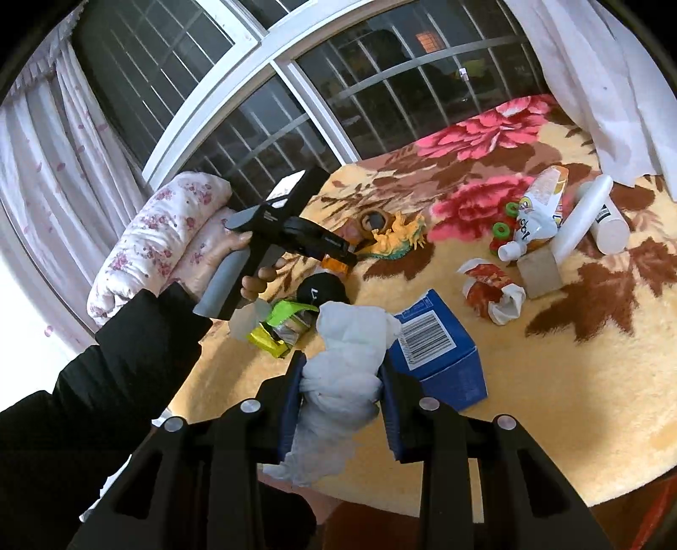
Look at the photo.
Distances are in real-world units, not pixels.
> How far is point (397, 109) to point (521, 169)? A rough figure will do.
0.47 meters.
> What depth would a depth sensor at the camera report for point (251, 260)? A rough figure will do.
0.27 meters.
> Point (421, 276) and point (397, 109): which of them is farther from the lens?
Point (397, 109).
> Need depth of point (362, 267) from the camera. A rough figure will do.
0.38 meters.
